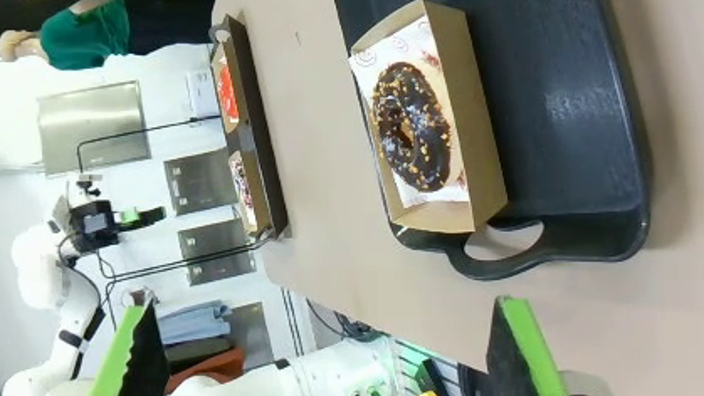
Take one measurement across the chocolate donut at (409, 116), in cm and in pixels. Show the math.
Actual span ≈ 9.0 cm
Edges: (394, 64), (431, 189)
Span in pixels = √((431 - 394)² + (189 - 64)²) = 130 px
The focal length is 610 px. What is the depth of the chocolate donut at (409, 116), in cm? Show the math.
Distance from the camera = focal length × actual span / span in pixels = 610 × 9.0 / 130 = 42.2 cm
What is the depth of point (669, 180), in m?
0.246
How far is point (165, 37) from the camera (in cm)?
305.3
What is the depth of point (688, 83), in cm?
22.7
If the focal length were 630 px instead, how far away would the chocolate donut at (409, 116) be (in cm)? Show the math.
Distance from the camera = focal length × actual span / span in pixels = 630 × 9.0 / 130 = 43.6 cm
